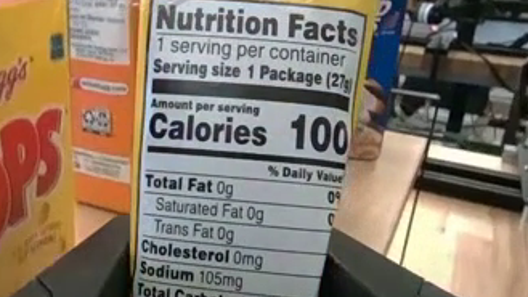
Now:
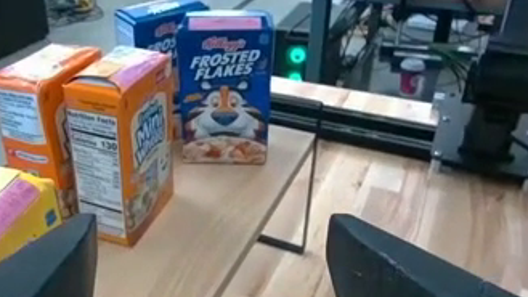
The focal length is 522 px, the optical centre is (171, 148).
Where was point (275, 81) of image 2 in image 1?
hidden
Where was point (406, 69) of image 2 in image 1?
hidden
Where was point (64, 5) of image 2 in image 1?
hidden
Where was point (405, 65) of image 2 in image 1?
hidden
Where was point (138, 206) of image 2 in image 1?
hidden
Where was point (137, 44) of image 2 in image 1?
out of view
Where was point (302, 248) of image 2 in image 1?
hidden
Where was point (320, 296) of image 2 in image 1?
out of view
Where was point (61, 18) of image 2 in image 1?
hidden
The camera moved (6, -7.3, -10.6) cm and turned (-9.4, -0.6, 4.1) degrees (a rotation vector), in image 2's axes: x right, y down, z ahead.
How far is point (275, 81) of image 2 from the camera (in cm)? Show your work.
Match in image 1: hidden, so can't triangulate
Estimated depth ≈ 94.6 cm
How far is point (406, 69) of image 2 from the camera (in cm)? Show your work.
Match in image 1: hidden, so can't triangulate
Estimated depth ≈ 236.2 cm
